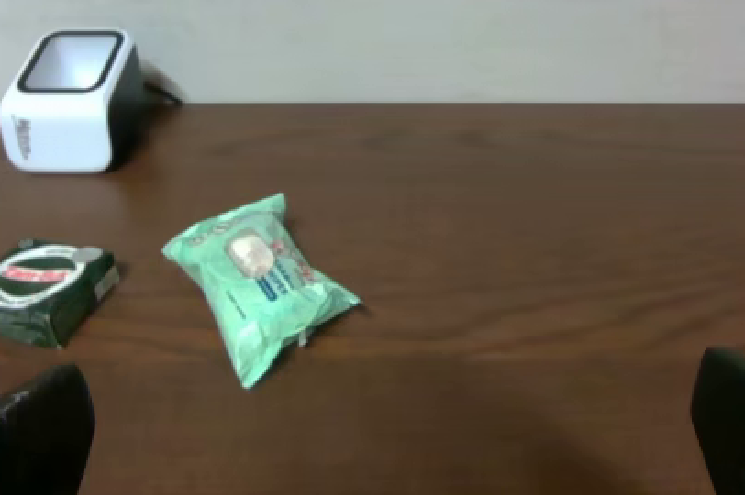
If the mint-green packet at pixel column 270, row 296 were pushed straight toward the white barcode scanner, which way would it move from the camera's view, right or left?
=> Left
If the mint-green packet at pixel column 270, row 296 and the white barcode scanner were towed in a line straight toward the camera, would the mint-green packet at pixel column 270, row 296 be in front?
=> Yes
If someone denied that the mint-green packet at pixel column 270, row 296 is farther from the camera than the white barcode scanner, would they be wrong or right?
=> Right
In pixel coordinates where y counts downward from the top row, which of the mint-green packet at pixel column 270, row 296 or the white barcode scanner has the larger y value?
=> The mint-green packet
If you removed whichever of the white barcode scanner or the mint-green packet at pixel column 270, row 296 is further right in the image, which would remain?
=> The white barcode scanner
